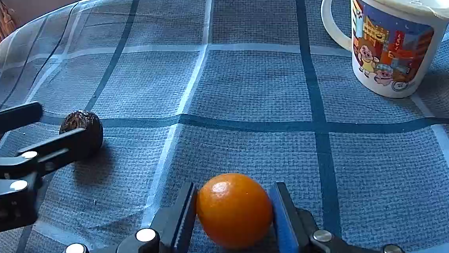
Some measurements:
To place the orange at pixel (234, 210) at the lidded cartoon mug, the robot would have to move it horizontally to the right in the image.
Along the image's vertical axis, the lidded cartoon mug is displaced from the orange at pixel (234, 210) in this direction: up.
